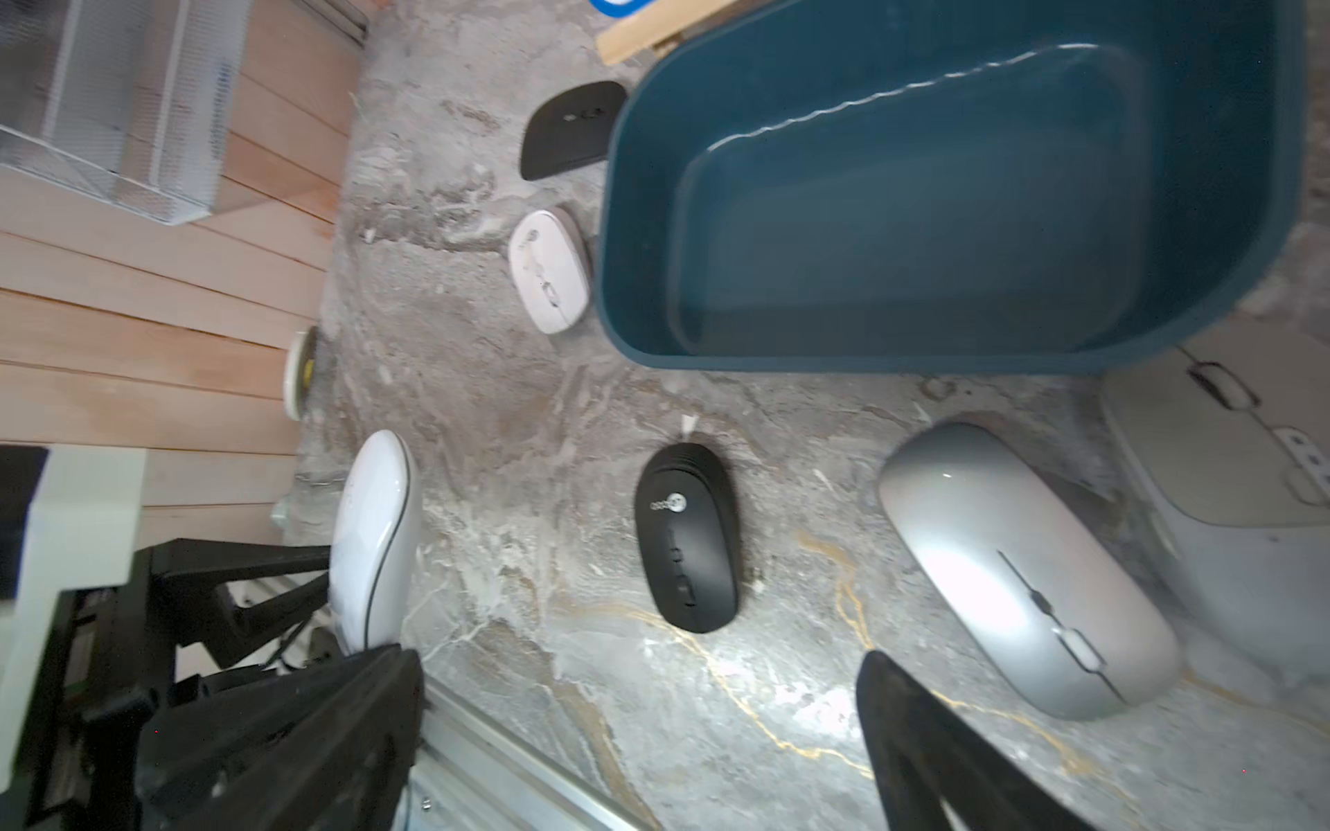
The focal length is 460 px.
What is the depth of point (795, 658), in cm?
24.4
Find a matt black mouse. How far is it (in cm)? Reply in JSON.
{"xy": [686, 509], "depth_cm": 25.6}
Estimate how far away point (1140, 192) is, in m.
0.187
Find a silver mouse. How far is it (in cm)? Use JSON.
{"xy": [1069, 627], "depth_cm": 17.6}
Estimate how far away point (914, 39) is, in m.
0.219
